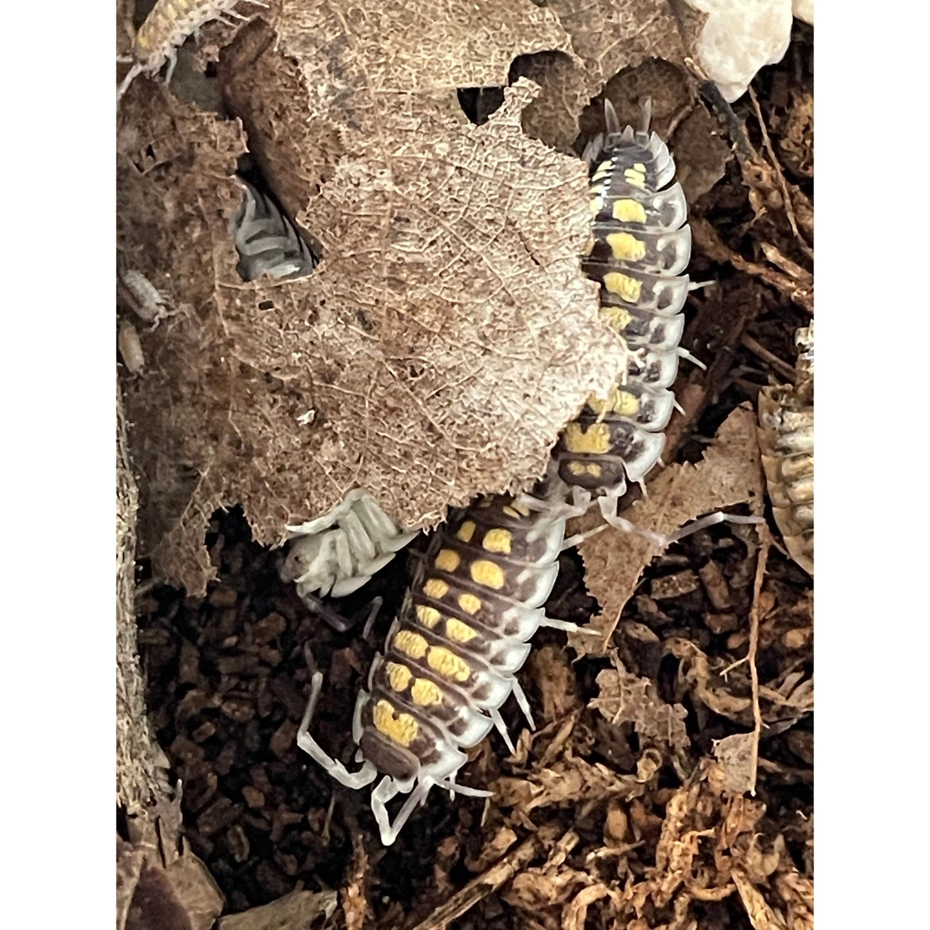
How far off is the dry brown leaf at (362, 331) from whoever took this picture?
0.078 m.
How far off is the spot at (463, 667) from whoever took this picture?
0.079 m.
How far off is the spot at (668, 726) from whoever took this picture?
0.081 m.
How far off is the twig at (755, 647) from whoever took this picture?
0.081 m.
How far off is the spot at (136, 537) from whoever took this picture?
0.079 m.
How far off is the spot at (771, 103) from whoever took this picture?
0.080 m.
